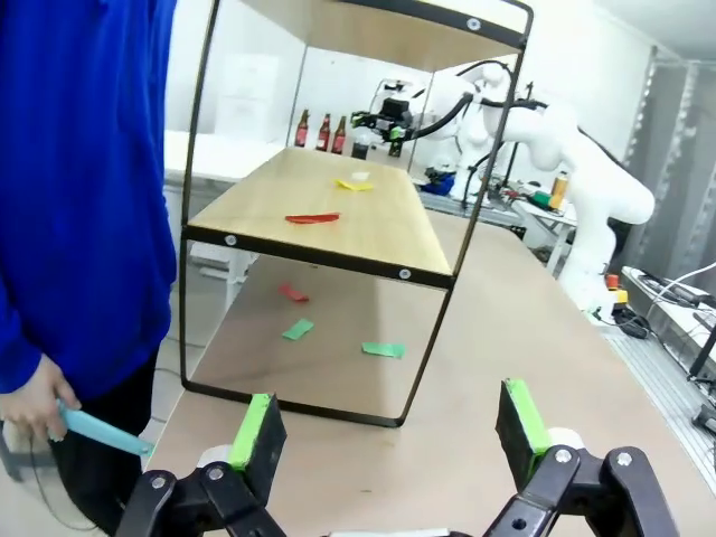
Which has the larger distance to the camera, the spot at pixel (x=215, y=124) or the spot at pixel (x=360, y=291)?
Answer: spot at pixel (x=215, y=124)
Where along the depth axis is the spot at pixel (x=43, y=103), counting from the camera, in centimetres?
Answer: 26.6
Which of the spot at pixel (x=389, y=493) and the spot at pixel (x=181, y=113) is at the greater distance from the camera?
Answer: spot at pixel (x=181, y=113)
